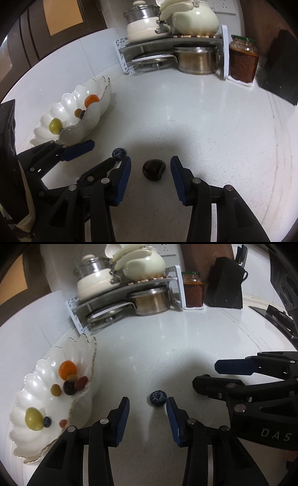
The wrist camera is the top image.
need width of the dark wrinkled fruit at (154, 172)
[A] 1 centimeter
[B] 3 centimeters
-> [B] 3 centimeters
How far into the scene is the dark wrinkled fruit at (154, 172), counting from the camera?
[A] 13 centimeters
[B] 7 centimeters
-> [A] 13 centimeters
